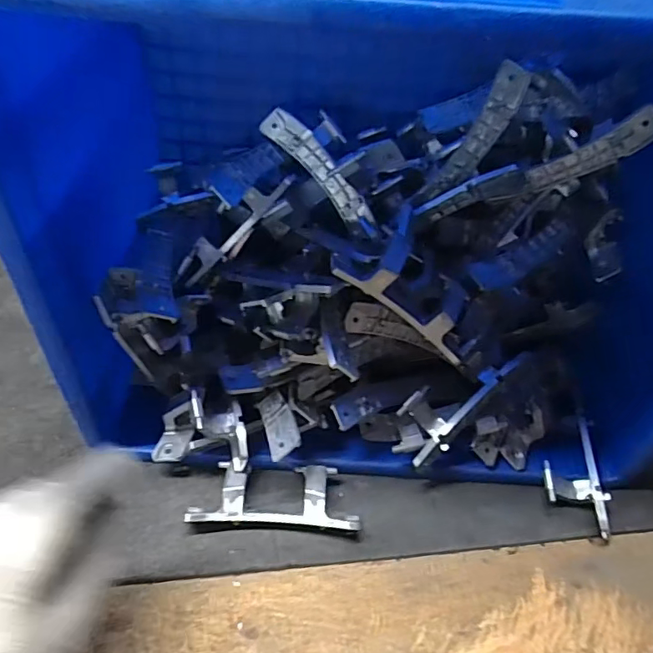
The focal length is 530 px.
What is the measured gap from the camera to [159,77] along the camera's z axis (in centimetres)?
54.4

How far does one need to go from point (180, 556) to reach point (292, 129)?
0.39 m

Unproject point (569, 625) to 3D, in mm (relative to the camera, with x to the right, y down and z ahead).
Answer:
(200, 247, 438)

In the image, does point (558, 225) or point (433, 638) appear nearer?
point (433, 638)

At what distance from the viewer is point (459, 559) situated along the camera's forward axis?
47.2 centimetres

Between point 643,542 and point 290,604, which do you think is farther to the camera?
point 643,542

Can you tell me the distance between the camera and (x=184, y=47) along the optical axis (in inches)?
20.72

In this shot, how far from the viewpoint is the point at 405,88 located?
1.766 ft

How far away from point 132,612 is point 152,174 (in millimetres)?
402

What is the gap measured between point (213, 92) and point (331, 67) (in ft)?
0.43

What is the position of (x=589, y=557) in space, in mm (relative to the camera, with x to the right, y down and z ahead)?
(239, 209, 481)

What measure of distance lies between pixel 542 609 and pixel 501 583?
3.6cm

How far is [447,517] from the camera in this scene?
49.8cm

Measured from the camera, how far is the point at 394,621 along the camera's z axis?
43.1cm

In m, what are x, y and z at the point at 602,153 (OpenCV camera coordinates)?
(0.236, -0.148, 0.455)

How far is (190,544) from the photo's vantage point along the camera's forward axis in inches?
18.16

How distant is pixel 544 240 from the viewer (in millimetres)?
522

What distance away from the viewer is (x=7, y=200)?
33.2 centimetres

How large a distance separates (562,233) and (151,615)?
509mm

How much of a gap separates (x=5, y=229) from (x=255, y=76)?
32.4 cm

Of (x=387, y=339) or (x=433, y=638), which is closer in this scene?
(x=433, y=638)
